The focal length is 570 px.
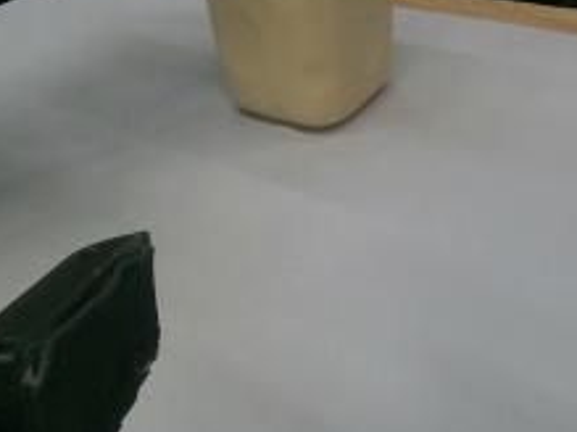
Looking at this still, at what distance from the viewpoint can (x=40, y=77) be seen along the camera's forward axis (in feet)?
1.428

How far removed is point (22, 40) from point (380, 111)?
1.100ft

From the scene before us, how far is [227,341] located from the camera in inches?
8.58

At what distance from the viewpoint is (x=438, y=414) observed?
0.592 feet

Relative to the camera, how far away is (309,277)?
0.238 meters

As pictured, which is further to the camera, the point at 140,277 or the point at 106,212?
the point at 106,212

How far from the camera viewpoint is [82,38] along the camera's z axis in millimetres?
488

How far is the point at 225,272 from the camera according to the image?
0.810ft

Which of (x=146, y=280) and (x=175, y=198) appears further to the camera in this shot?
(x=175, y=198)

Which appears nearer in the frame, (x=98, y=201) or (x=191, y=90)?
(x=98, y=201)

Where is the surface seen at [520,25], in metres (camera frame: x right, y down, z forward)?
(0.184, -0.151, 0.444)

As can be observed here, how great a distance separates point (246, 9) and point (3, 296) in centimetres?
17.5

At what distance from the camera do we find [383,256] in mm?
240

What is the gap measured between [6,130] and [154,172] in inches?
4.99

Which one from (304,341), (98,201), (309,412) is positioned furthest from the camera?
(98,201)

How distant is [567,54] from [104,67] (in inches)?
12.76

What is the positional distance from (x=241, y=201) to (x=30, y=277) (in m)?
0.100

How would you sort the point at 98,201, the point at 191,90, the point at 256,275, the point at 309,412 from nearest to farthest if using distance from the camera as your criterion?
the point at 309,412
the point at 256,275
the point at 98,201
the point at 191,90

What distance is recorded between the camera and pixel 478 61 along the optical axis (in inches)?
14.48

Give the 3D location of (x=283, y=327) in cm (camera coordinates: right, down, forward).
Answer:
(-0.2, 4.3, 21.9)

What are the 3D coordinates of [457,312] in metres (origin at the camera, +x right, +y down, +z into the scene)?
(0.064, 0.037, 0.212)

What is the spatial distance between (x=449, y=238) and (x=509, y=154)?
72mm

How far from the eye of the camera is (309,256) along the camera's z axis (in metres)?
0.247
